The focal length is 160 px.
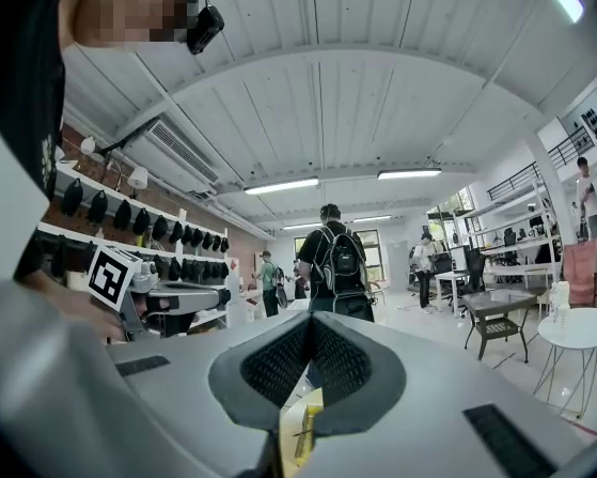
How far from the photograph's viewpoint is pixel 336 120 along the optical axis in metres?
1.702

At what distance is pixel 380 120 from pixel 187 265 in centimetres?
307.3

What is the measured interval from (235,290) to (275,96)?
3.126 metres

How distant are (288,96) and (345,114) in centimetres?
71.6

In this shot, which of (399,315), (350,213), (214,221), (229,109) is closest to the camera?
(229,109)

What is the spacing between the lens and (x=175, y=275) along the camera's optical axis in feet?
5.274

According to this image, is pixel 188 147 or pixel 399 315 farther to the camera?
pixel 399 315

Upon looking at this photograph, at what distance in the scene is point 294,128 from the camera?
184.6 centimetres

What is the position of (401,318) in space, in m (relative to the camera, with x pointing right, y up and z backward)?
(2.043, -1.630, -2.736)

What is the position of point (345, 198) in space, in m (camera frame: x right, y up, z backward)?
(1.218, 1.061, -4.027)

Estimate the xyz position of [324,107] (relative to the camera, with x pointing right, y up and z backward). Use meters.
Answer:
(0.268, 1.506, -1.525)

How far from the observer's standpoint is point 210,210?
3212 millimetres

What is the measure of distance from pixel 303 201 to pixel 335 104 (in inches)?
107.58

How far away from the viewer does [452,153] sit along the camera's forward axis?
1.993m

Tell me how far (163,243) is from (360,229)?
5.315 meters

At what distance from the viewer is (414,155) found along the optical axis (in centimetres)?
223.5

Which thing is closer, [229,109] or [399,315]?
[229,109]

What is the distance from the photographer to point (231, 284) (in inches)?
112.76

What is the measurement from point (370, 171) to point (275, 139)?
170.6 cm

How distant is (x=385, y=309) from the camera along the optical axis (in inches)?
138.60

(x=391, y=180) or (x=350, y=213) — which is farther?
(x=350, y=213)

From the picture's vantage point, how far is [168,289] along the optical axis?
0.210m

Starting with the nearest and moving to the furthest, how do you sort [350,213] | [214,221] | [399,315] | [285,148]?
1. [285,148]
2. [399,315]
3. [214,221]
4. [350,213]
